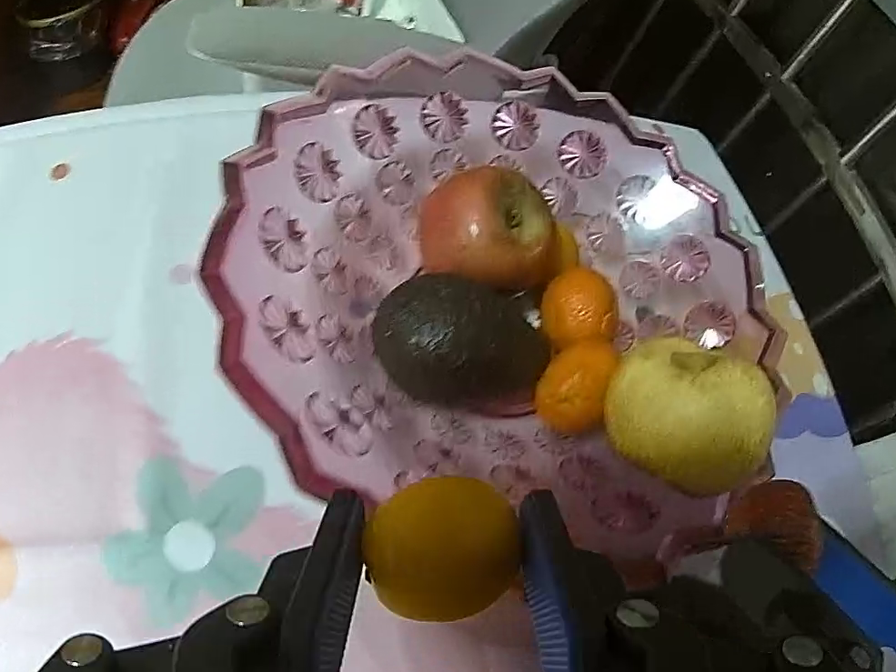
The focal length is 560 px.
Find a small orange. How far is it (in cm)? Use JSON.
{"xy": [570, 392], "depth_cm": 23.4}
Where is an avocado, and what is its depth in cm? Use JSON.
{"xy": [459, 343], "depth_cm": 21.6}
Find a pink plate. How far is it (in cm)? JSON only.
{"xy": [312, 235], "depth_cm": 24.2}
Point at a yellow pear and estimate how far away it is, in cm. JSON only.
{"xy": [691, 412], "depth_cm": 18.2}
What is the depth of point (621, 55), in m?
0.686
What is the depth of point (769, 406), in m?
0.180
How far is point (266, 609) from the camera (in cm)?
7.8
